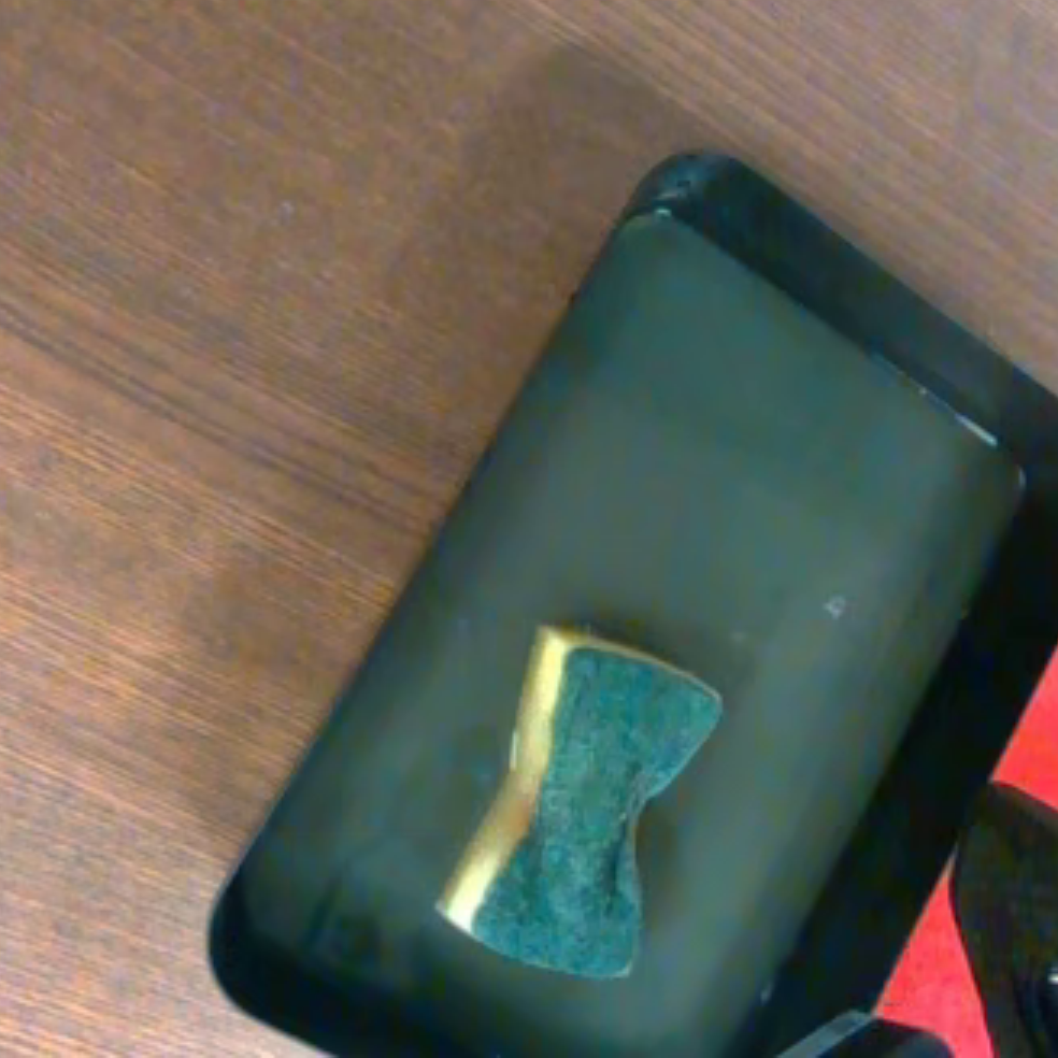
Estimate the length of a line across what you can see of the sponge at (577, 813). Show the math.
Actual size ≈ 9.3 cm
Endpoints: (524, 963), (634, 653)
Size in pixels = √((634 − 524)² + (963 − 653)²) = 329 px
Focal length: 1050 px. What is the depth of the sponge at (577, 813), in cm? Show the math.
Depth = focal length × actual size ÷ size in pixels = 1050 × 9.3 ÷ 329 = 29.7 cm
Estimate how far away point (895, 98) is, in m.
0.360
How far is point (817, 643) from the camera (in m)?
0.344
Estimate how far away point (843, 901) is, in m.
0.332
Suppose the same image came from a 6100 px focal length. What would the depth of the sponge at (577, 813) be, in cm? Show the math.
Depth = focal length × actual size ÷ size in pixels = 6100 × 9.3 ÷ 329 = 172.4 cm
